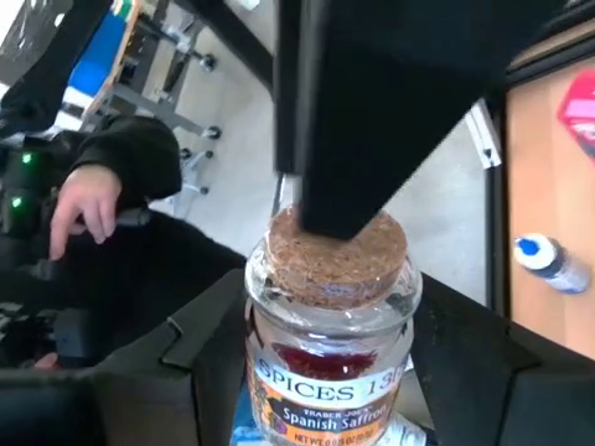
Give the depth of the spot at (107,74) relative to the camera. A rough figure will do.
The camera is 295 cm from the spot at (107,74).
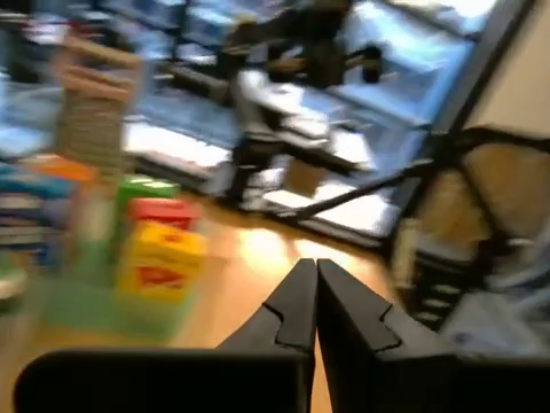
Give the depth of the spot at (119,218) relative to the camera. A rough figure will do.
The camera is 49 cm from the spot at (119,218).
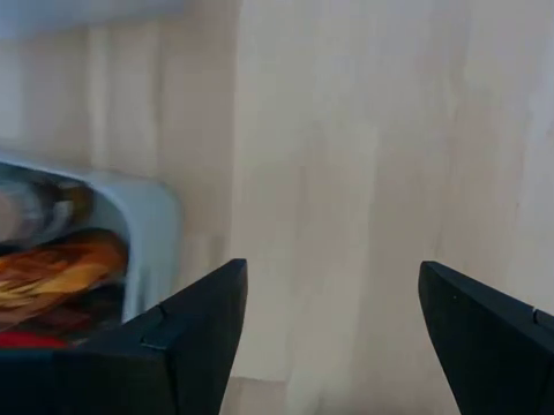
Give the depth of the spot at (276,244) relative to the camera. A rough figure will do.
The camera is 25 cm from the spot at (276,244).
